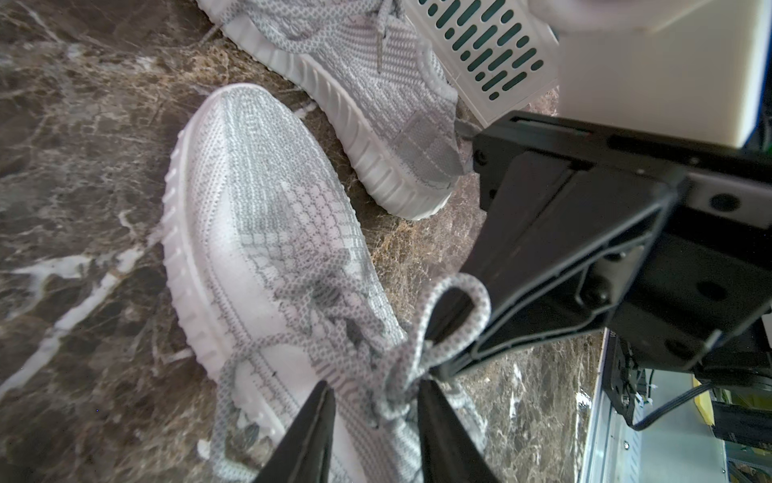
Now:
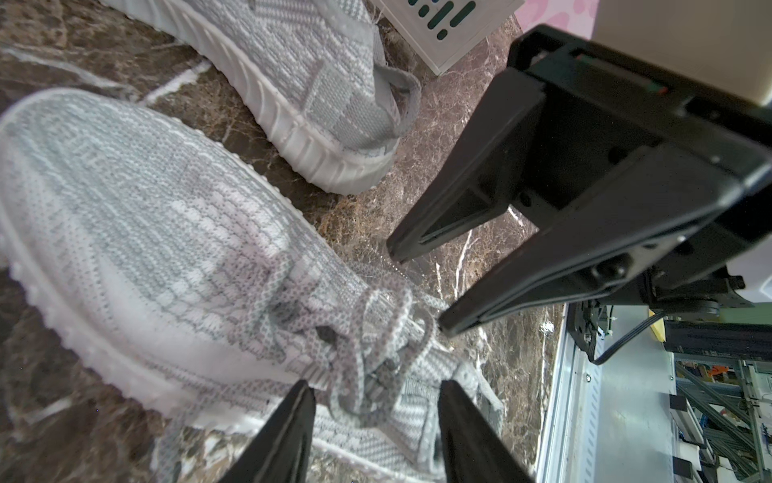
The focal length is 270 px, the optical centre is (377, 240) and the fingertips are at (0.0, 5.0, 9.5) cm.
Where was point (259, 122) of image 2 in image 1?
[347, 153]
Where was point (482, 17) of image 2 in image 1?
[531, 85]
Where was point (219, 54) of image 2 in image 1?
[330, 99]
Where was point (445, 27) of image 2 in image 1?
[497, 91]
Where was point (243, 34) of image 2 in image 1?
[358, 87]
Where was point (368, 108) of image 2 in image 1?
[446, 149]
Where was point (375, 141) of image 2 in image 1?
[446, 175]
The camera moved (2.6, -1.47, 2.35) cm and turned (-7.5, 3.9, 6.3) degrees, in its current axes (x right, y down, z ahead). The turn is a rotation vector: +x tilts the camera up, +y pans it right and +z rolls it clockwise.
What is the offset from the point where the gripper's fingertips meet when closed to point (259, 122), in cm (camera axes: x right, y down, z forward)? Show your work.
Same point in image 1: (347, 153)
Lens distortion: small
Corrected for the turn = (347, 153) rotated by (7.5, -3.9, -6.3) degrees = (314, 116)
Disparity in x = 314 - 259 = 55 px
Pixels from centre = 314 - 377 = -63 px
Depth = (focal length * move right - pixels from centre * move ahead) / disparity = (270 * 2.6 - (-63) * 2.35) / 55 = (702 - (-148.05)) / 55 = 850.05 / 55 = 15.5 cm
Right of the camera ≈ -6.8 cm
Down from the camera ≈ -6.3 cm
From the fingertips = (right, down, depth) - fingertips = (-6.8, -6.3, 15.5) - (0.0, 5.0, 9.5) = (-6.8, -11.3, 6.0) cm
Would the fingertips close on that exact spot? no
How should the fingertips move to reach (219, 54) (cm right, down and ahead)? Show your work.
Same point in image 1: (330, 99)
Lens distortion: small
Corrected for the turn = (330, 99) rotated by (7.5, -3.9, -6.3) degrees = (287, 55)
Disparity in x = 287 - 219 = 68 px
Pixels from centre = 287 - 377 = -90 px
Depth = (focal length * move right - pixels from centre * move ahead) / disparity = (270 * 2.6 - (-90) * 2.35) / 68 = (702 - (-211.5)) / 68 = 913.5 / 68 = 13.4 cm
Right of the camera ≈ -7.8 cm
Down from the camera ≈ -8.7 cm
From the fingertips = (right, down, depth) - fingertips = (-7.8, -8.7, 13.4) - (0.0, 5.0, 9.5) = (-7.8, -13.7, 3.9) cm
Would the fingertips close on that exact spot? no
